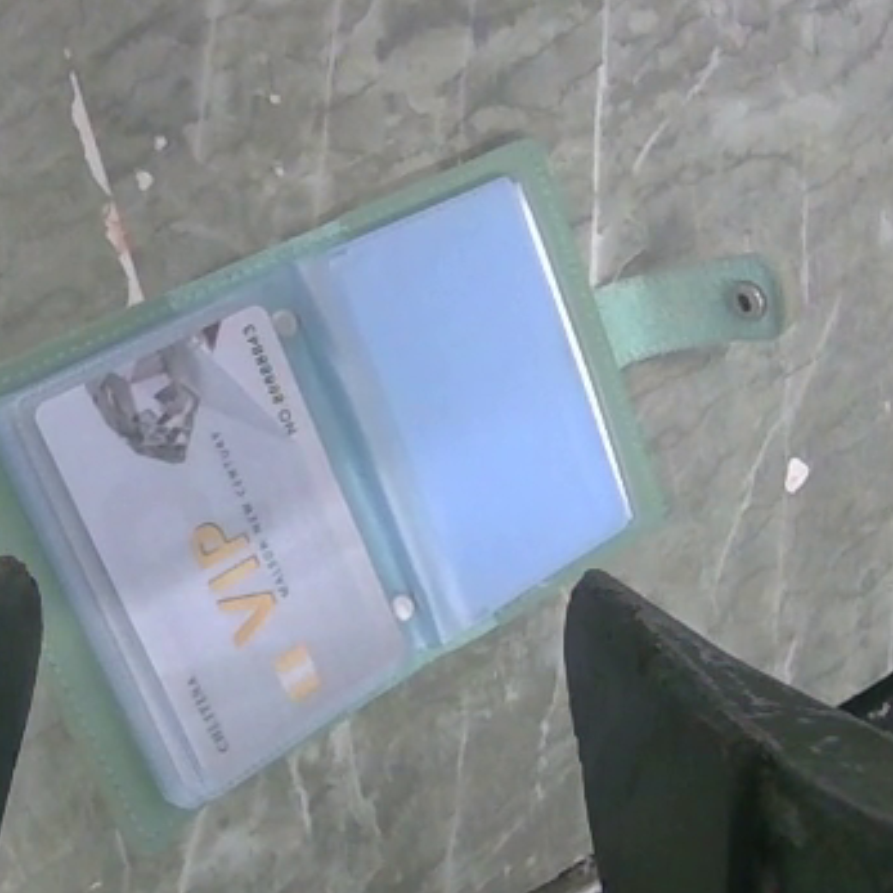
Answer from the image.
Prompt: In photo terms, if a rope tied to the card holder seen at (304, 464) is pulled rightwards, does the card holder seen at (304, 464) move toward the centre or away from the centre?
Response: toward the centre

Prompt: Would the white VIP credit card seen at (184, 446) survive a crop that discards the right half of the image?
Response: yes

